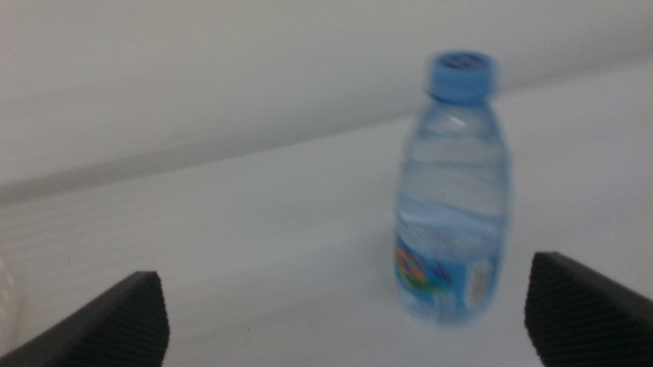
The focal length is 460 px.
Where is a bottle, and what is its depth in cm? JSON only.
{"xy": [432, 243], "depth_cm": 26.4}
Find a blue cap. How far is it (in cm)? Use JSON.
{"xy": [461, 67], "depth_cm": 22.4}
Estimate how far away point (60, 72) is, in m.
0.454
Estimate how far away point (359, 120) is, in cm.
56.8
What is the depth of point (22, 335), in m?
0.330
